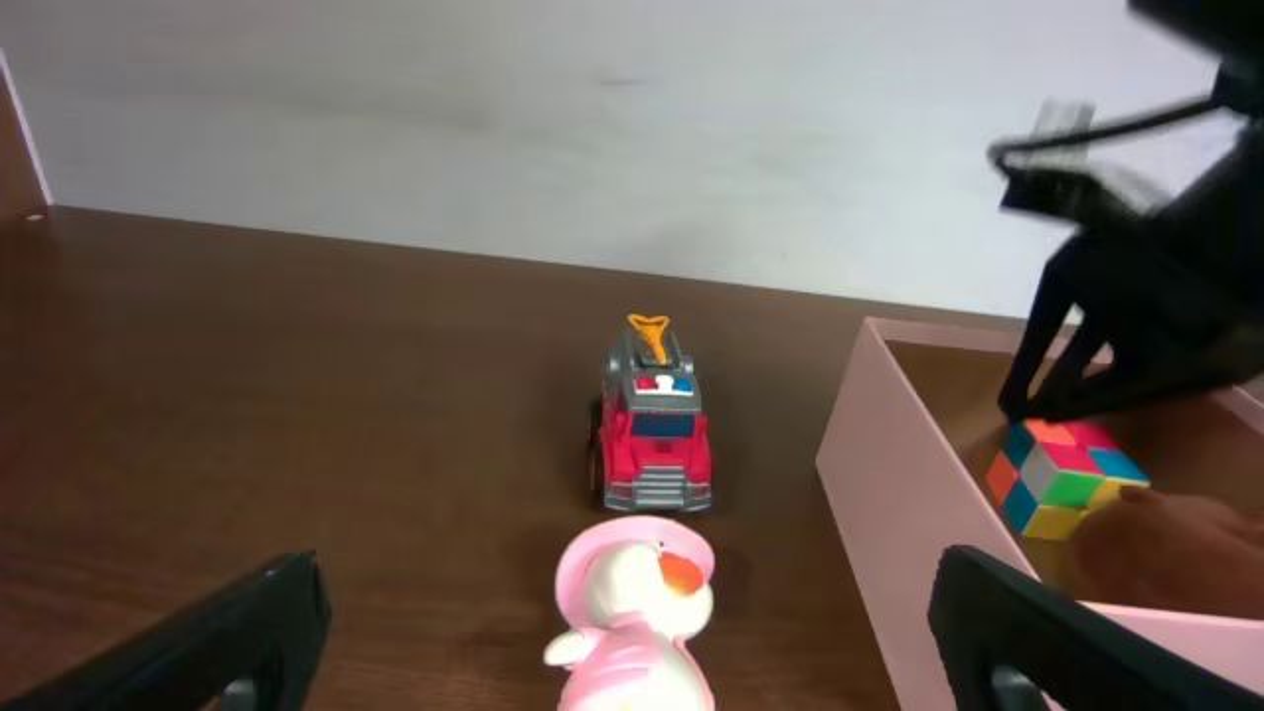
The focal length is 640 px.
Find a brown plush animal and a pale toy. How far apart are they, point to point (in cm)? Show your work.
Brown plush animal: pixel (1166, 550), depth ≈ 30.3 cm
Pale toy: pixel (638, 561), depth ≈ 25.2 cm
Gap in the image plane ≈ 25.3 cm
Depth gap = 30.3 - 25.2 = 5.1 cm
Total distance = sqrt(gap in the image plane^2 + depth gap^2) = sqrt(25.3^2 + 5.1^2) = 25.8 cm
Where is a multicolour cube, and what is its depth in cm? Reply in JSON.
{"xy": [1059, 473], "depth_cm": 33.9}
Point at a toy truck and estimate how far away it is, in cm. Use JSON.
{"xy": [646, 435], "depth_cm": 31.9}
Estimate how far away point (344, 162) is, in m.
0.589
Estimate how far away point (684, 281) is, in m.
0.629
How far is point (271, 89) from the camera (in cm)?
55.9
